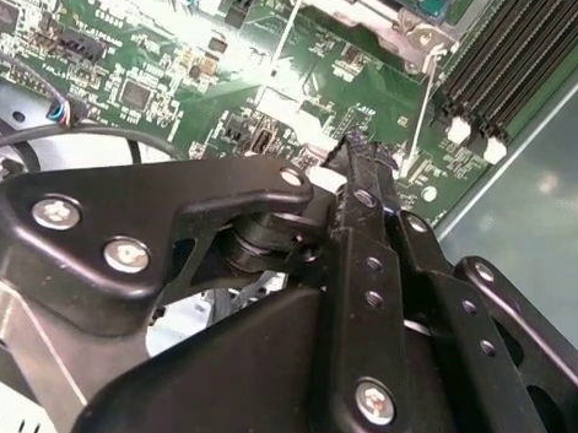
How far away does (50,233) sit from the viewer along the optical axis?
69 mm

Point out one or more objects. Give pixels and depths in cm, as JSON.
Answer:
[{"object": "cpu cover", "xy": [366, 7], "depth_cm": 18.5}]

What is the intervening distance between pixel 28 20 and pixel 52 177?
0.16m

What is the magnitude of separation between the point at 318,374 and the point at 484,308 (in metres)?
0.04

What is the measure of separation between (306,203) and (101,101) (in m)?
0.15

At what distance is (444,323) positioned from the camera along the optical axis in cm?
8.7

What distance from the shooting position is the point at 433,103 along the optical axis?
8.39 inches

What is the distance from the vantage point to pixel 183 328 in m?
0.19

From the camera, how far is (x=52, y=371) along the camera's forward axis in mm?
67

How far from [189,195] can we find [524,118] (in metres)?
0.18

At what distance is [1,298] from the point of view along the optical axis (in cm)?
7.2

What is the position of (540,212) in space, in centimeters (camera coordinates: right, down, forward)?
(10.3, -0.1, 19.2)

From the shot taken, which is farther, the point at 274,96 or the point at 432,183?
the point at 432,183

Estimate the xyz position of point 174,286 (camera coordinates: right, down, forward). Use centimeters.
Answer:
(-2.2, 1.3, 9.6)

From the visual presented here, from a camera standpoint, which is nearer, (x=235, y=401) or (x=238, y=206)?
(x=235, y=401)

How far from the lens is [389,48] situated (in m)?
0.20

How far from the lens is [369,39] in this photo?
0.20 metres

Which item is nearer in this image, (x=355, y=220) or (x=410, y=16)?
(x=355, y=220)
